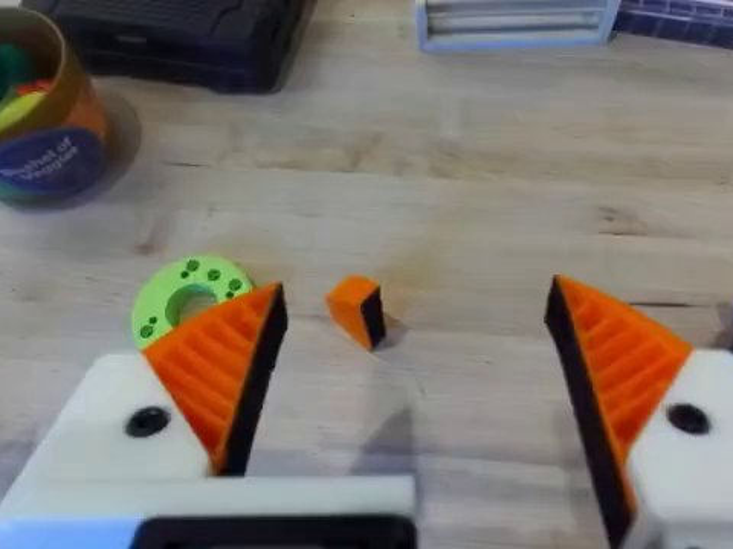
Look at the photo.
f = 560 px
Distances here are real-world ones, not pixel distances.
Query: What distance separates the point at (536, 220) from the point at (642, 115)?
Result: 14.9 cm.
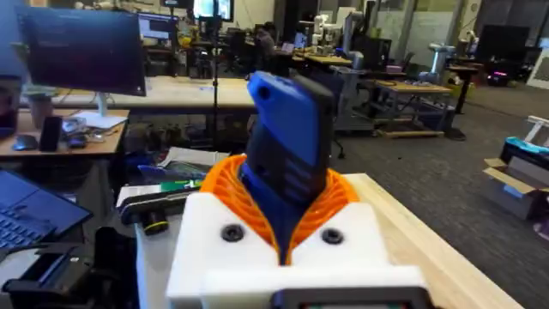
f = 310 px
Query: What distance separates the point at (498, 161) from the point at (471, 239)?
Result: 109.1 cm.
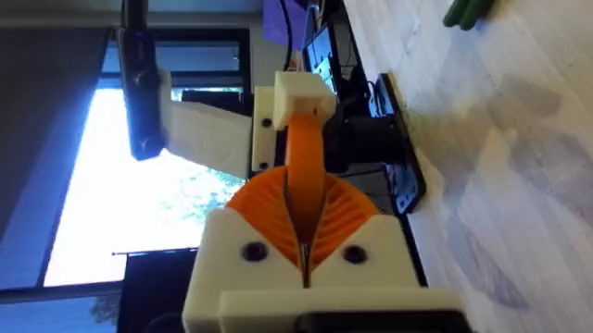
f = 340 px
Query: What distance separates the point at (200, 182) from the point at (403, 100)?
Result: 245.2 cm.
